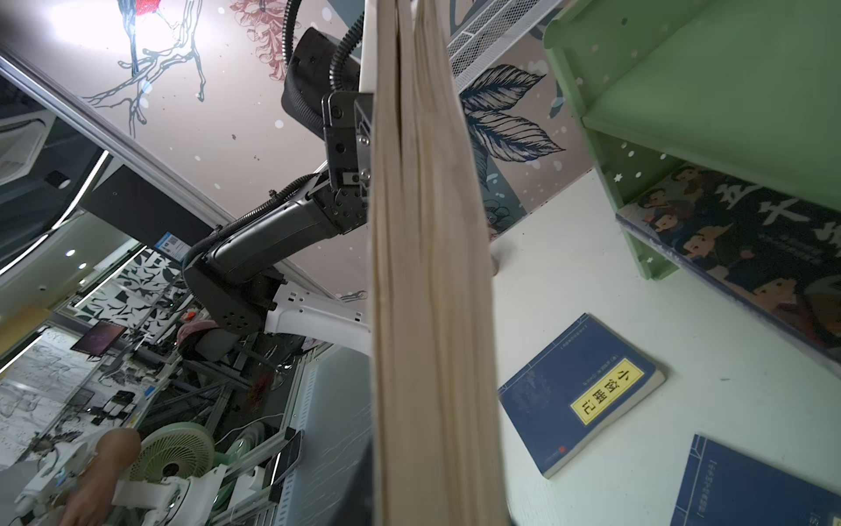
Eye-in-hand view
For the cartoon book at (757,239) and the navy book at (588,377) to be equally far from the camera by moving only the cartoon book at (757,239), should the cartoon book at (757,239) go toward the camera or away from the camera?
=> away from the camera
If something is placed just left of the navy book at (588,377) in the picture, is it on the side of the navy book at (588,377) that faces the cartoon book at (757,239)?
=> no
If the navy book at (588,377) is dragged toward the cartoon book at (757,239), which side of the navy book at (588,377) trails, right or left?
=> left
